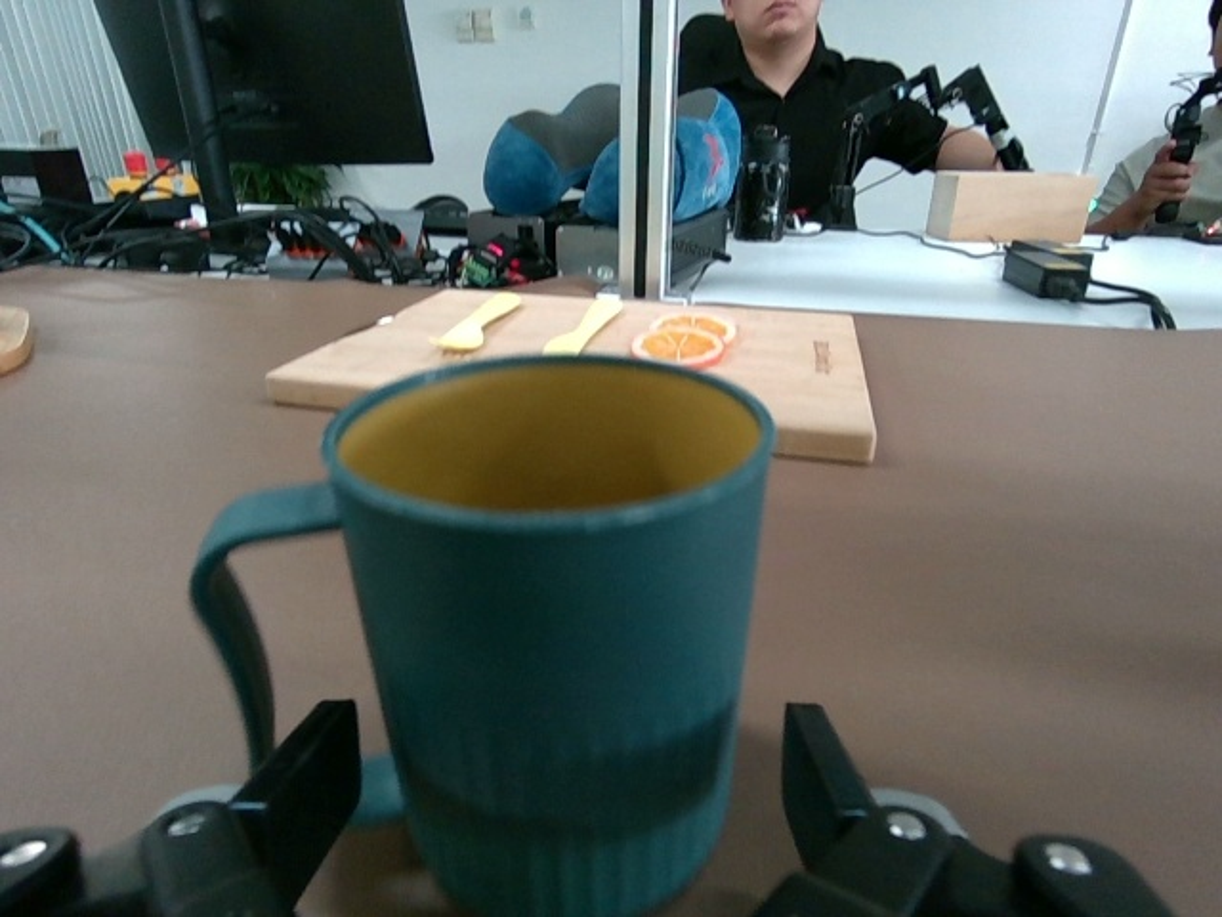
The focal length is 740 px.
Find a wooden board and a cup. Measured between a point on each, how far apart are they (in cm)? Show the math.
Wooden board: at (795, 358), depth ≈ 45.0 cm
Cup: at (566, 574), depth ≈ 10.5 cm
Difference in the image plane ≈ 14.1 cm
Depth difference = 45.0 - 10.5 = 34.5 cm
Straight-line distance = √(difference in the image plane² + depth difference²) = √(14.1² + 34.5²) = 37.3 cm
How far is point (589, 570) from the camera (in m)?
0.106
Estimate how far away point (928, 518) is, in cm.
30.3
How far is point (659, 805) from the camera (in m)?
0.135
